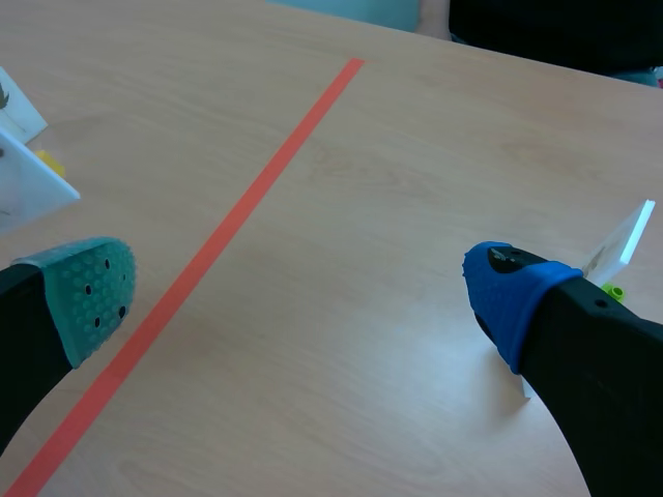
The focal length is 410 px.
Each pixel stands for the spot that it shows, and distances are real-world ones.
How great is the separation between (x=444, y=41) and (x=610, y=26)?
279 millimetres

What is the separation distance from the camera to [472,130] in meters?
0.49

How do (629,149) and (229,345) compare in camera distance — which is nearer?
(229,345)

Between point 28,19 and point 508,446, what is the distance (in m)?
0.84

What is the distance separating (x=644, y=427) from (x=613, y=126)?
0.55 meters

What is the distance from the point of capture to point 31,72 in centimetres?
54.2

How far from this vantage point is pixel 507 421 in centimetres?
32.1

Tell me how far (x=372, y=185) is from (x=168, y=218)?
0.22 m

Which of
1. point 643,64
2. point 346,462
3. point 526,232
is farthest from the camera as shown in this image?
point 643,64

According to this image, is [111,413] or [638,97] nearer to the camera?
[111,413]

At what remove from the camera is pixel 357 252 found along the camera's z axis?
1.309 ft

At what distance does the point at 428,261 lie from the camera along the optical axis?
396 mm

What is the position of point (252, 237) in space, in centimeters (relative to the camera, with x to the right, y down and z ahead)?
(-8.5, -0.9, 40.4)

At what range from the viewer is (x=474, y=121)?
501 mm

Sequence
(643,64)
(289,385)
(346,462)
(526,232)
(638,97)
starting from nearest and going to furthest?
(346,462), (289,385), (526,232), (638,97), (643,64)

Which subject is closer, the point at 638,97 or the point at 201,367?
the point at 201,367

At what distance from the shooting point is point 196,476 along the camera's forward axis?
0.29 metres

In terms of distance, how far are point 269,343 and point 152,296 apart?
0.12 metres

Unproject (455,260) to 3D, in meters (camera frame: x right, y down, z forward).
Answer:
(0.115, 0.014, 0.398)

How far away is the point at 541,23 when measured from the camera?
662 mm

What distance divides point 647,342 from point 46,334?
4.59 inches

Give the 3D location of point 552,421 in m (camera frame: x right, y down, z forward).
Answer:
(0.172, 0.140, 0.320)

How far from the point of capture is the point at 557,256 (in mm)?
402
